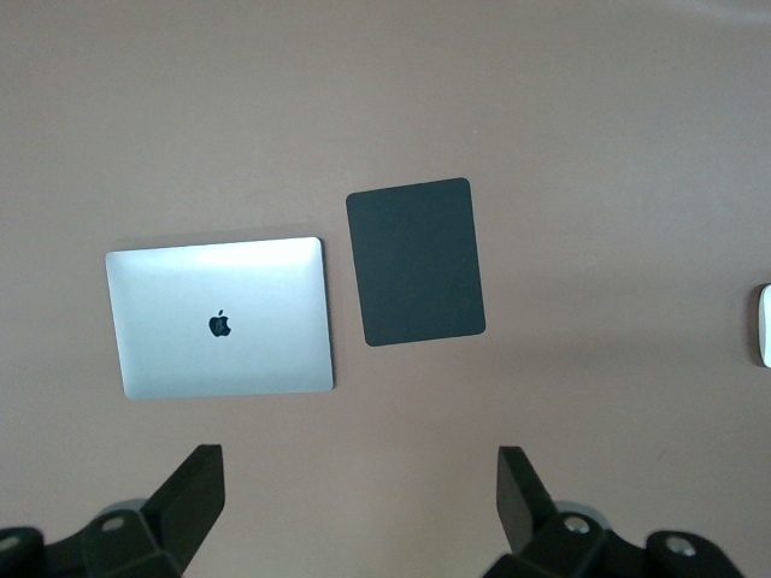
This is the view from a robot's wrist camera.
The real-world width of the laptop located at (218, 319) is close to 21 cm.
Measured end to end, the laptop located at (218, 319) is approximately 31 cm.
